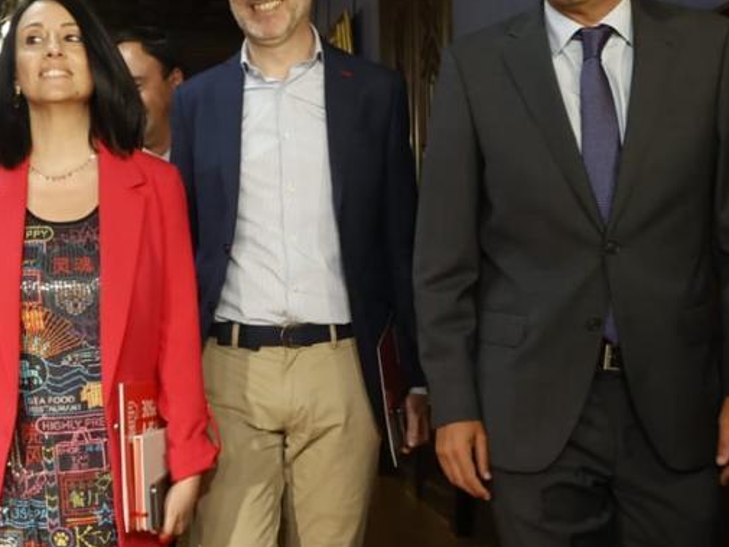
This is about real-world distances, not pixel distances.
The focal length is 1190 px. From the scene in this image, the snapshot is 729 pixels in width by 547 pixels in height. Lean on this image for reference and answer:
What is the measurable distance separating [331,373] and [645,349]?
25.2 inches

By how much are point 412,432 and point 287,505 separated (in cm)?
30

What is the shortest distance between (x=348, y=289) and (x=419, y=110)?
13.1 ft

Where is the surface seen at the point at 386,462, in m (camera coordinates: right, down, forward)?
(0.05, 0.42, 2.65)

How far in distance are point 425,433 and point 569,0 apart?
0.89 m

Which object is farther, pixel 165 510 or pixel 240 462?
pixel 240 462

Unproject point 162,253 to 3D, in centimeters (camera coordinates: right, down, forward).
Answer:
(-34, -3, 197)

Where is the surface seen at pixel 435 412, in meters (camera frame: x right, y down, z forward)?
(0.12, 0.23, 2.02)

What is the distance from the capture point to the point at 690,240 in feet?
6.45

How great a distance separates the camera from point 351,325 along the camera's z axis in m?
2.35

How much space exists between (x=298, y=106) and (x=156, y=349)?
0.68m

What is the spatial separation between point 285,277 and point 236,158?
0.26 metres

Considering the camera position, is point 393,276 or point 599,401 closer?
point 599,401

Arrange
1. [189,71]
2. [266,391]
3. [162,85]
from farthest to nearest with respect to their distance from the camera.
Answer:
[189,71] → [162,85] → [266,391]

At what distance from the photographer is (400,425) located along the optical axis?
2.38 meters

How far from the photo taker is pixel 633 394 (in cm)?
193

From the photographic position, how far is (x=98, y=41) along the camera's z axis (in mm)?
1951

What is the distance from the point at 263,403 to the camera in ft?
7.55

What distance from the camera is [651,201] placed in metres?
1.94

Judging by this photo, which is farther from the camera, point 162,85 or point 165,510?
point 162,85

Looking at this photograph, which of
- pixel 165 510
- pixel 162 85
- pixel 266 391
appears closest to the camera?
pixel 165 510

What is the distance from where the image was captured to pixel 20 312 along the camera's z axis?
1.85 m

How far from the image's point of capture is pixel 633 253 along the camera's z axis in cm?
194
